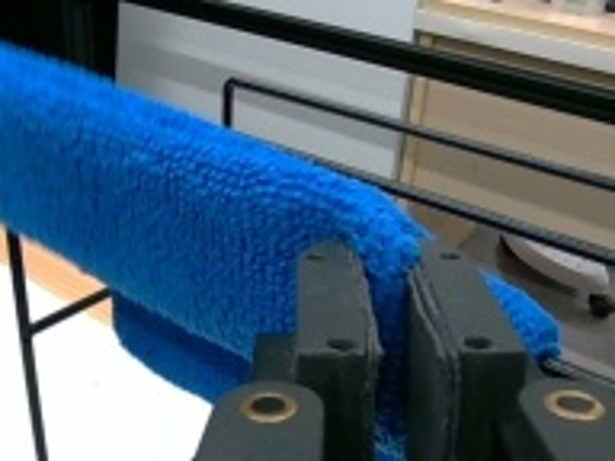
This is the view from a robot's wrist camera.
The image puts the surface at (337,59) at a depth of 61.1in.
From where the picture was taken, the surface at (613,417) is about 2.6in away.
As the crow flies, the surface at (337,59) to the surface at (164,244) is 58.4in.
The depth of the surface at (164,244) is 4.8in.
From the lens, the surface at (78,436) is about 18.0in away.
